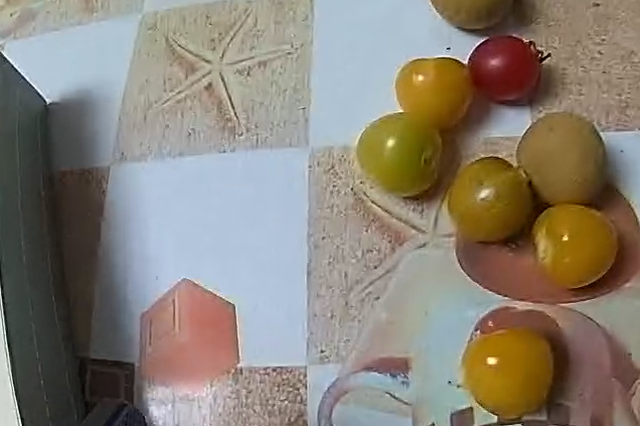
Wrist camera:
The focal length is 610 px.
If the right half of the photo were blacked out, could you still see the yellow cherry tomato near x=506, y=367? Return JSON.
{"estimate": "no"}
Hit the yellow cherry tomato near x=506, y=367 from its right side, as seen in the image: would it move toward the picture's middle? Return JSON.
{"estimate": "yes"}
